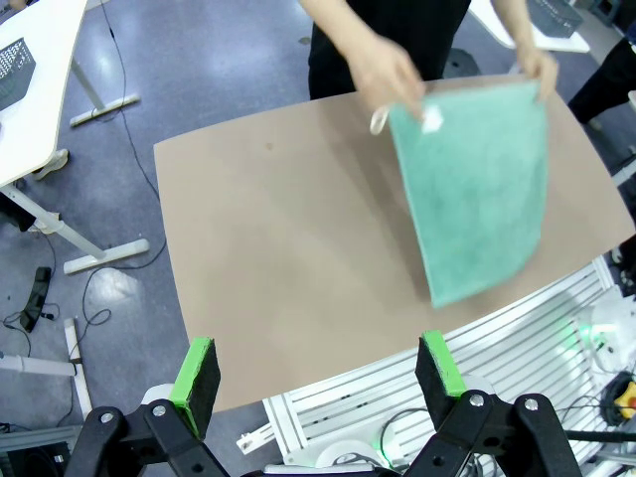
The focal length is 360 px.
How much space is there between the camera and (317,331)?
64.3 centimetres

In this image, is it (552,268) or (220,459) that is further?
(220,459)

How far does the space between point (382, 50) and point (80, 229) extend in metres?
1.771

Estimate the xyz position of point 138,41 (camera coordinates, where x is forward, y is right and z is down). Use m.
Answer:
(2.142, -1.318, -1.509)

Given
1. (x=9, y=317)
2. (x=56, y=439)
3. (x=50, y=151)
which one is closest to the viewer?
(x=50, y=151)

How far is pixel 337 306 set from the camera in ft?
2.170

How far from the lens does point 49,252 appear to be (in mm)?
1560

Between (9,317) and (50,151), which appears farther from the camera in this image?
(9,317)

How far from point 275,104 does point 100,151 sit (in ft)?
3.494

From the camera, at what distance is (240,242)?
0.696 m

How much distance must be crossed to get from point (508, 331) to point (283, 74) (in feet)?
6.178

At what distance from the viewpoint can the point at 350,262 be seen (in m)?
0.692

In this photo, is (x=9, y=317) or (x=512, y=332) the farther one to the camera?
(x=9, y=317)

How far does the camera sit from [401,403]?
2.388ft

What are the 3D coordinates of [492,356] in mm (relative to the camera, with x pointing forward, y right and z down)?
(769, 424, 268)

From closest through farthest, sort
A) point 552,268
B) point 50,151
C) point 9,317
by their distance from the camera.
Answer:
point 552,268, point 50,151, point 9,317

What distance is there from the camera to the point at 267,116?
80.6 centimetres

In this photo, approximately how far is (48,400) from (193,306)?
142.5cm

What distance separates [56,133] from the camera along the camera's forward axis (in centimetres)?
78.8

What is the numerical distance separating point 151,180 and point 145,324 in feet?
2.454

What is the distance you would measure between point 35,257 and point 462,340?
2040 mm

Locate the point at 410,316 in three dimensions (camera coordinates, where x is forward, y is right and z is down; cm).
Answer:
(65.9, 17.9, 13.6)

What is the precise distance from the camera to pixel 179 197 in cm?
72.4
